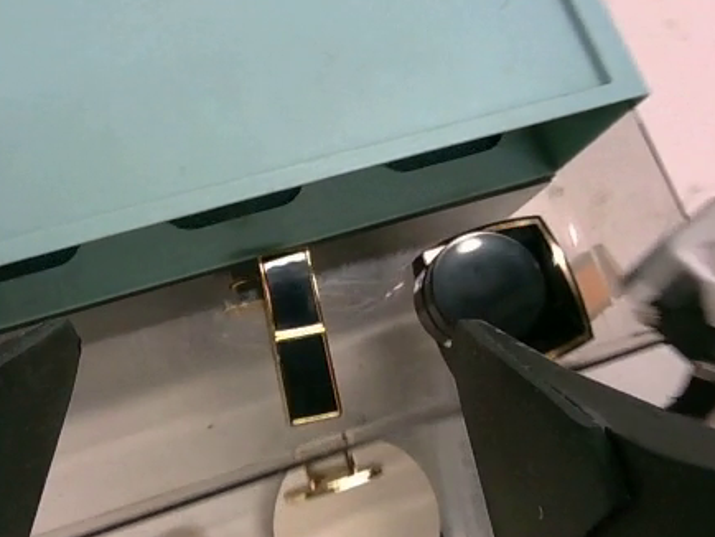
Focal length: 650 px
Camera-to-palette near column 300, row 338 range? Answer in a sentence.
The palette near column 300, row 338 lies at roughly 10.6 inches from the camera.
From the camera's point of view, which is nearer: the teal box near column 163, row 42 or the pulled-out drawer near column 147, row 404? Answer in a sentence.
When the teal box near column 163, row 42 and the pulled-out drawer near column 147, row 404 are compared by distance to the camera, the closer is the teal box.
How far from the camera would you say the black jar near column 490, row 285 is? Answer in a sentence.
In this image, the depth of the black jar near column 490, row 285 is roughly 10.2 inches.
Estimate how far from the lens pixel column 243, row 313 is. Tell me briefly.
The camera depth at pixel column 243, row 313 is 14.9 inches.
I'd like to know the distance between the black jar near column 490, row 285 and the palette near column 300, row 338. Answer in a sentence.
The vector from the black jar near column 490, row 285 to the palette near column 300, row 338 has a length of 3.1 inches.
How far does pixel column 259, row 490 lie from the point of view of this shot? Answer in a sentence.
The camera is separated from pixel column 259, row 490 by 13.9 inches.
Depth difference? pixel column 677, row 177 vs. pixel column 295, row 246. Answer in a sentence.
The difference in camera distance, pixel column 677, row 177 minus pixel column 295, row 246, is 6.9 inches.
